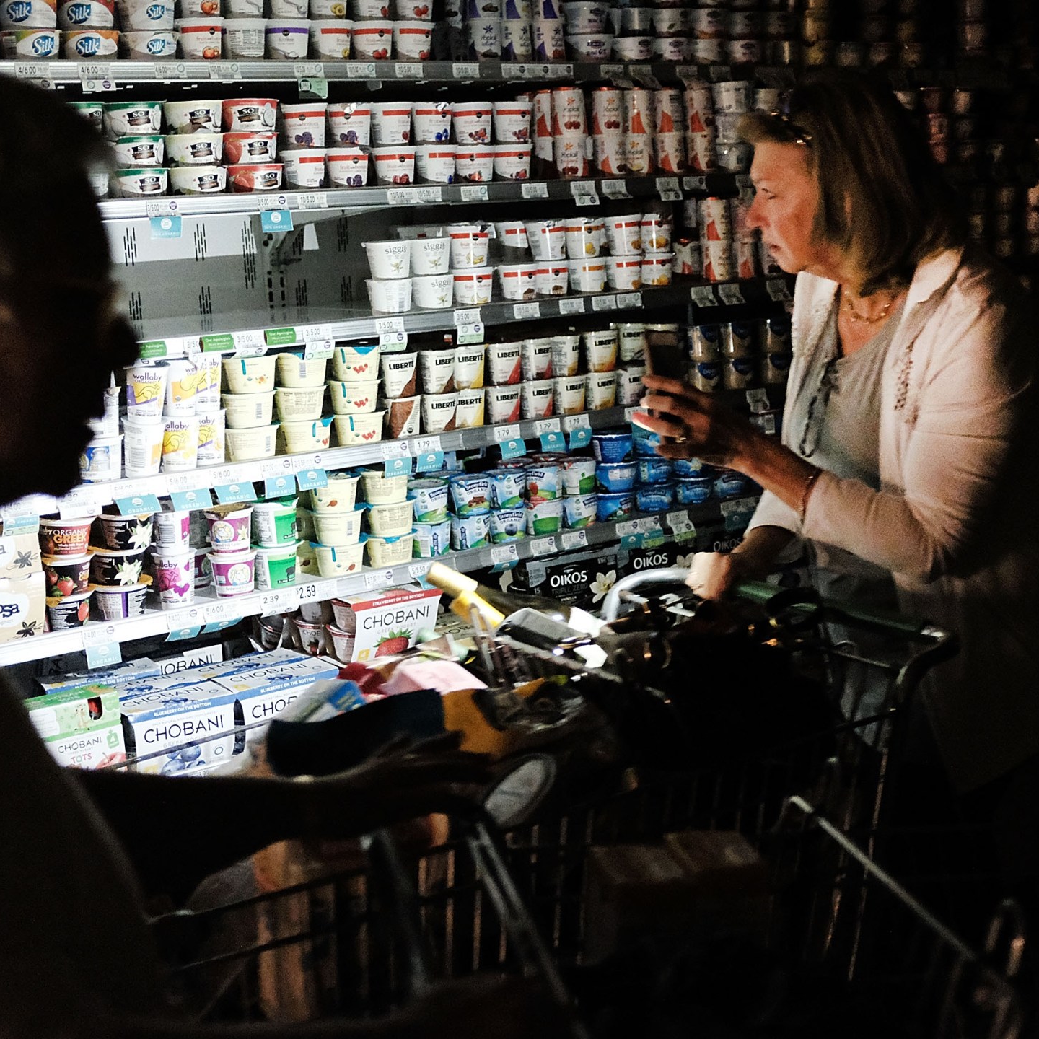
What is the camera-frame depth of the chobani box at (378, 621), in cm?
349.4
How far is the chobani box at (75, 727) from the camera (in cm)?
307.4
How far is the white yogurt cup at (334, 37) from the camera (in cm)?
303.1
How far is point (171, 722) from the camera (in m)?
3.119
